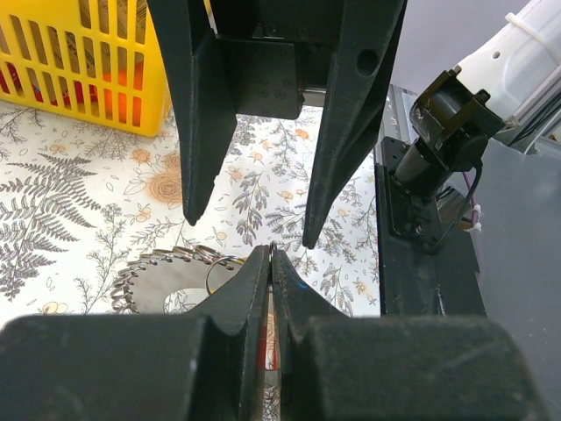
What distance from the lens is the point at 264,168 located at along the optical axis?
16.36 inches

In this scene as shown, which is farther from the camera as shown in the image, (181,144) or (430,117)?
(430,117)

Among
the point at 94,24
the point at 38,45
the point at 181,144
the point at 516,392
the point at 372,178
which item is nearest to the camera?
the point at 516,392

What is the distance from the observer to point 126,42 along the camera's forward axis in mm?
294

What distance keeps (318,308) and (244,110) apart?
15.0 cm

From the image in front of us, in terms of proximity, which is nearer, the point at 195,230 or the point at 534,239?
the point at 195,230

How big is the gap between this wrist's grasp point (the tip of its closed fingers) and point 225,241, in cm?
19.0

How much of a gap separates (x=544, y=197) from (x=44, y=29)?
709mm

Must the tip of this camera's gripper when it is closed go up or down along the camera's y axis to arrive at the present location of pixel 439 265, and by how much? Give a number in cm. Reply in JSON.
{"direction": "down", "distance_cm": 4.1}

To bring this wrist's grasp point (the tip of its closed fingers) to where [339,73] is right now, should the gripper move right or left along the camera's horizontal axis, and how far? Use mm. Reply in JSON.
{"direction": "right", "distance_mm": 26}

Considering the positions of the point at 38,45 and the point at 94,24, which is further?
the point at 38,45

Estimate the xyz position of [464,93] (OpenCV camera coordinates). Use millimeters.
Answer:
(198, -125, 353)

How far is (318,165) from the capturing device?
0.143 metres

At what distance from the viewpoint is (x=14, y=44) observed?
30.6 cm

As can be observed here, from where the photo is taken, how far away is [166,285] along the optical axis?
28.9 centimetres

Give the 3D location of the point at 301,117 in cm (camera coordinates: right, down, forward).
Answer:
(4.1, -14.4, 51.2)

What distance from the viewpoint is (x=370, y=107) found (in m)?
0.161

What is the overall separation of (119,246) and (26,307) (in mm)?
80

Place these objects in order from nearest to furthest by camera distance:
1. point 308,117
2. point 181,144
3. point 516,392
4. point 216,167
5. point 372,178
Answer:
point 516,392 < point 181,144 < point 216,167 < point 372,178 < point 308,117

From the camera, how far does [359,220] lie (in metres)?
0.404

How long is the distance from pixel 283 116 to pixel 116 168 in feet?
0.748

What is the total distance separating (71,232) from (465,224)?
0.456 meters

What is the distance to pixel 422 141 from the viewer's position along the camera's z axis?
42.5 centimetres

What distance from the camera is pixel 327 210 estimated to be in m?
0.152

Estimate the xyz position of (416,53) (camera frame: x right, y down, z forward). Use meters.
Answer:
(0.261, -0.291, 0.622)

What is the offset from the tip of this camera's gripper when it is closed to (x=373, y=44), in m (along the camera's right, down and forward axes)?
(0.037, -0.078, -0.028)

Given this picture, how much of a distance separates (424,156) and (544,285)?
22.0 centimetres
